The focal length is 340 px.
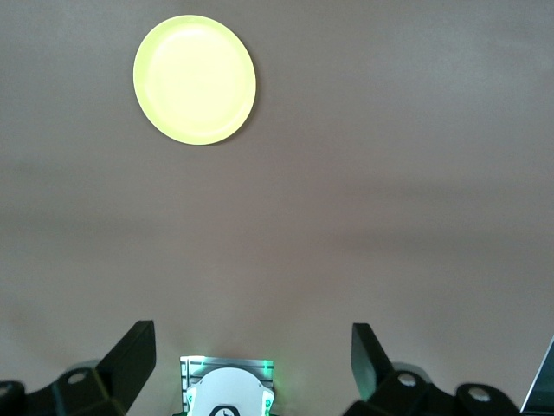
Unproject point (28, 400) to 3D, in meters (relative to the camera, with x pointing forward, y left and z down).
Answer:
(0.102, 0.077, 0.059)

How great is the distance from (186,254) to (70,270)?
226mm

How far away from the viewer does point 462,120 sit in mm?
544

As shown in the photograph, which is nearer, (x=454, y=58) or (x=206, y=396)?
(x=454, y=58)

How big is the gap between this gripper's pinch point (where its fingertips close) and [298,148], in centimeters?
42.7

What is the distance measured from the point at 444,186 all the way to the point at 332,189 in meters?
0.20

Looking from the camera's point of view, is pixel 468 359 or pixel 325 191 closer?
pixel 325 191

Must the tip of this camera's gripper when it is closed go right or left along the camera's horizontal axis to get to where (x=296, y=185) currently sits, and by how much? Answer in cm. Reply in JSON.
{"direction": "right", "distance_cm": 4.0}

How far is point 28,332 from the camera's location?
2.204 ft

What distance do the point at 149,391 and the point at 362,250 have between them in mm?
551

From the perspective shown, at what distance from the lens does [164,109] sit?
0.54 metres

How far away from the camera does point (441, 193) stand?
0.58 m

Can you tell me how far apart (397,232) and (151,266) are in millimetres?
458

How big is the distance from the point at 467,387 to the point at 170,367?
725 mm

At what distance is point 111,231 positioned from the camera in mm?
603

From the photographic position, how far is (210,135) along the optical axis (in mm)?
544

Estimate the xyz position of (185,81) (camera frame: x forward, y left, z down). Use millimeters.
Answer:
(521, 146, -200)

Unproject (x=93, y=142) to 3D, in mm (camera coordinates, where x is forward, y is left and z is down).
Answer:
(552, 308, -111)

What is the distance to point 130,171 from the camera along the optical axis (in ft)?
1.86

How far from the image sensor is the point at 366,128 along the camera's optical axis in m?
0.55

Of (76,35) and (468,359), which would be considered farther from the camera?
(468,359)

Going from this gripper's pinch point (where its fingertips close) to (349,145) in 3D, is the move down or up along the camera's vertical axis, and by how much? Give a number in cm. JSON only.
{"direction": "up", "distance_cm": 16.6}

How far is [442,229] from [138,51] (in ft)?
1.92

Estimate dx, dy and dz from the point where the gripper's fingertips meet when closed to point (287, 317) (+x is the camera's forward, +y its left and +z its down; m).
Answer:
(0.500, -0.028, 0.155)

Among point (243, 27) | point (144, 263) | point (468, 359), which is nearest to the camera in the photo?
point (243, 27)

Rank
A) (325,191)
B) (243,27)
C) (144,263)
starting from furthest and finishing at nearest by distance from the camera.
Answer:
(144,263)
(325,191)
(243,27)

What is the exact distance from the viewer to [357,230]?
0.60 metres
